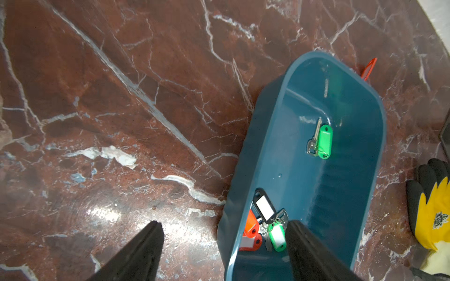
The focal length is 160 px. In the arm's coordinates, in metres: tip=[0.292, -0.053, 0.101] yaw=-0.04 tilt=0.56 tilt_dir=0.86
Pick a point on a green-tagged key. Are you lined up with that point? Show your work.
Green-tagged key: at (325, 132)
Spot straight below the gripper: (195, 184)
Error right in the picture ≈ 0.196 m
Error up in the picture ≈ 0.055 m
Picture right, in the arm's axes = (cos(yaw), sin(yaw)) = (cos(-0.04), sin(-0.04)) = (0.999, -0.040)
Picture up, in the arm's axes = (-sin(yaw), cos(yaw)) = (0.040, 0.999)
Move = error right · picture right + error up · picture up = 0.196 · (0.999, -0.040) + 0.055 · (0.040, 0.999) = (0.198, 0.047) m
New position = tip + move = (0.292, -0.053) + (0.198, 0.047) = (0.490, -0.006) m
Length of the move = √(0.198² + 0.047²) = 0.204 m
Lined up (within 0.02 m)? 0.204 ≥ 0.02, so no
